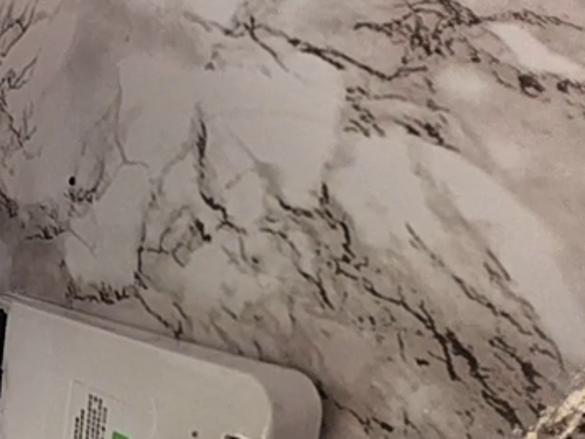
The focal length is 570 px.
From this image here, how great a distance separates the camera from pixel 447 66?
9.9cm

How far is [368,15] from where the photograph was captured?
0.11 metres

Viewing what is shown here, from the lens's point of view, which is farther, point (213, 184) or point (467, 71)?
point (213, 184)

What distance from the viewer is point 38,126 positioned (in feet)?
0.61

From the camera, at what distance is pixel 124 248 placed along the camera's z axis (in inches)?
5.75

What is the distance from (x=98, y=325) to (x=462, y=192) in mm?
85

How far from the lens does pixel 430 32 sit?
101mm

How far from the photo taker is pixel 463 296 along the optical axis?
3.59 inches

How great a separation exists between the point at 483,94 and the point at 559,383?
1.92 inches

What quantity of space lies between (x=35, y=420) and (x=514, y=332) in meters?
0.12

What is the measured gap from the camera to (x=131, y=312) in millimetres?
140

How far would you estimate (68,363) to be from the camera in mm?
125

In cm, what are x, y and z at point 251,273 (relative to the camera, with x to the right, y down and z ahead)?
(-0.9, 1.1, 11.9)

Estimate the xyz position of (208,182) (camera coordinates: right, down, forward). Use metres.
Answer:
(-0.019, -0.009, 0.131)

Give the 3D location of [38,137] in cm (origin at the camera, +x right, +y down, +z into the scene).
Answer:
(-8.9, -3.0, 18.6)

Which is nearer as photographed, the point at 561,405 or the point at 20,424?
the point at 561,405

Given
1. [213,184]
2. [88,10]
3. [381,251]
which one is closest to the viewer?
[381,251]

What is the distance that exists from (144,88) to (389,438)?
0.362 ft

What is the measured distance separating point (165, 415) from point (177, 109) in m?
0.08

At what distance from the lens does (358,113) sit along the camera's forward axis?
109mm

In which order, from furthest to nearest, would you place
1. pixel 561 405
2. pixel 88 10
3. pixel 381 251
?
pixel 88 10, pixel 381 251, pixel 561 405

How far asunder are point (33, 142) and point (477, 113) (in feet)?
0.51

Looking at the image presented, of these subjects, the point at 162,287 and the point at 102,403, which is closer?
the point at 102,403
